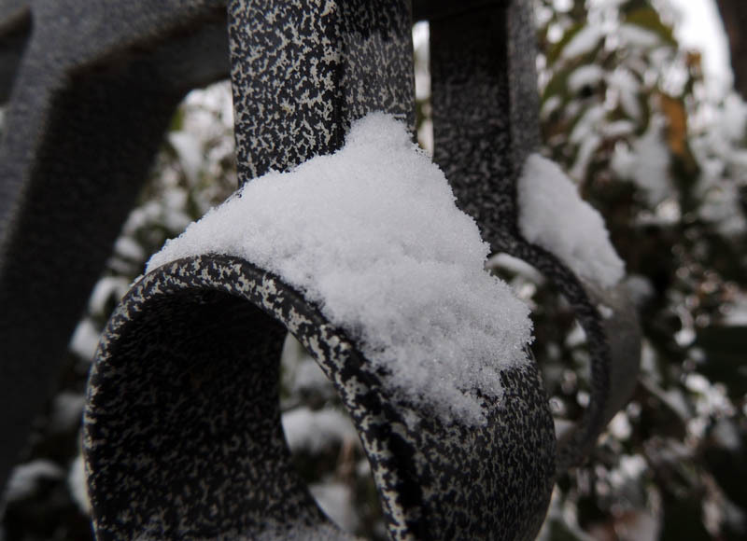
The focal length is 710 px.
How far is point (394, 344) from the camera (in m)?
0.100
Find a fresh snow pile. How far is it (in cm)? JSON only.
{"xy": [380, 265], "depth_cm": 10.9}
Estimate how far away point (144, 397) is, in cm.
13.2
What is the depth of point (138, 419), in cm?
13.1
